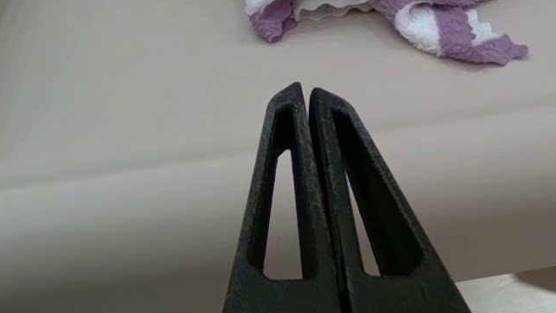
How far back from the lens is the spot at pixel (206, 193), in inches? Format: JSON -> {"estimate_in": 8.4}
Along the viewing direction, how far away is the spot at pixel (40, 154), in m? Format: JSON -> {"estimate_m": 0.236}
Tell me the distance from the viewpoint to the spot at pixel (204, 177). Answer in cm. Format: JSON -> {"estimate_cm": 21.7}
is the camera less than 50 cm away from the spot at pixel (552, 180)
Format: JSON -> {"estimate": true}
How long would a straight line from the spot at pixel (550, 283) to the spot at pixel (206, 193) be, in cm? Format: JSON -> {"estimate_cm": 99.2}
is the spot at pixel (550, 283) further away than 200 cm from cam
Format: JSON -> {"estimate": false}
